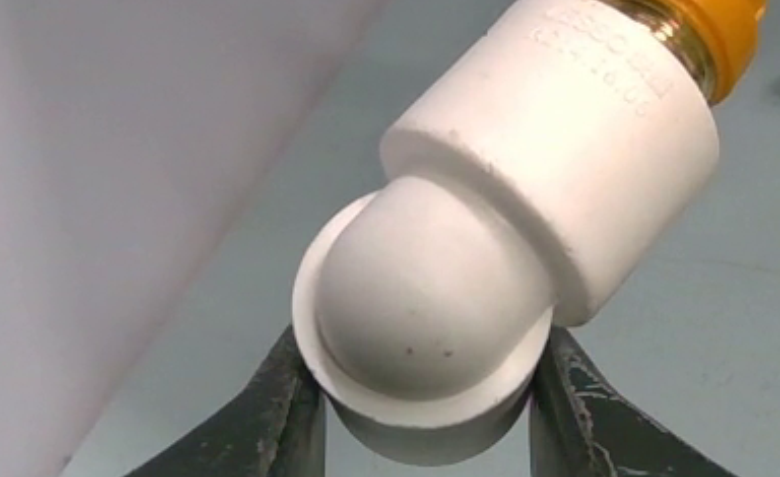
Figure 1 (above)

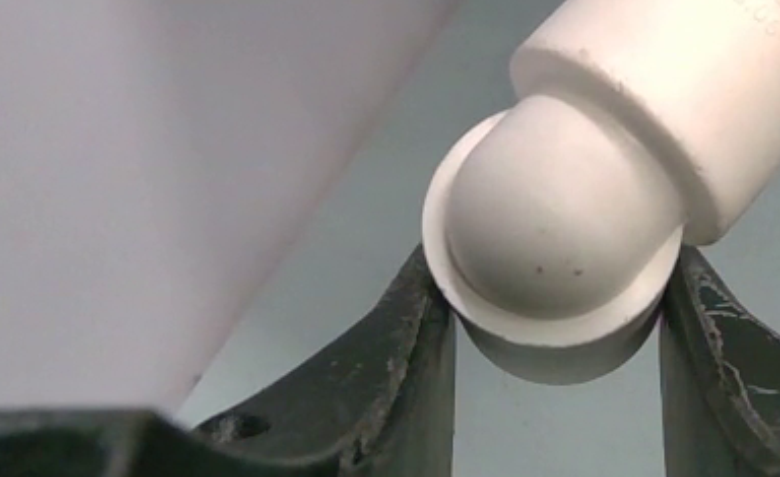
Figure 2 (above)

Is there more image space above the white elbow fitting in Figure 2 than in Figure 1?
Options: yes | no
no
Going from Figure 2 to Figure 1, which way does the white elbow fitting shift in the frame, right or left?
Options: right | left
left
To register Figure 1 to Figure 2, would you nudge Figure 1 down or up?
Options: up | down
up
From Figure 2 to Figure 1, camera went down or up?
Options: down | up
up
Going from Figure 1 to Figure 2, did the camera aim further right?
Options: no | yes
no
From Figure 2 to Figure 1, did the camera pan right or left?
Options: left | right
right
